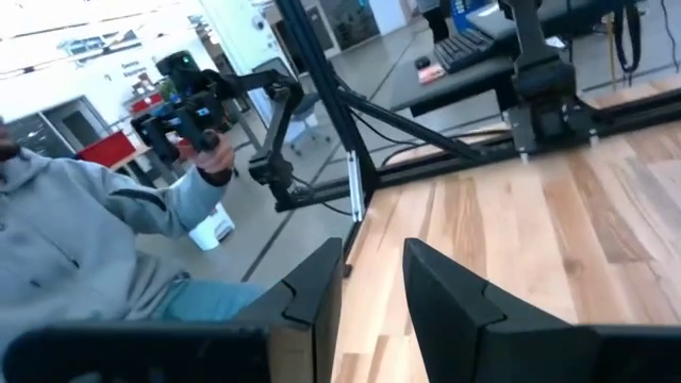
what is the distance from camera to the spot at (350, 253) minus the distance to the spot at (427, 294)
Round it. 53 centimeters
How far from the camera would you say the spot at (28, 305) is? Round it. 60 centimeters
Which one's nearer, the spot at (368, 238) or the spot at (525, 197)? The spot at (525, 197)
Need to know if the spot at (645, 137) is further from the camera than the spot at (474, 51). Yes or no? No
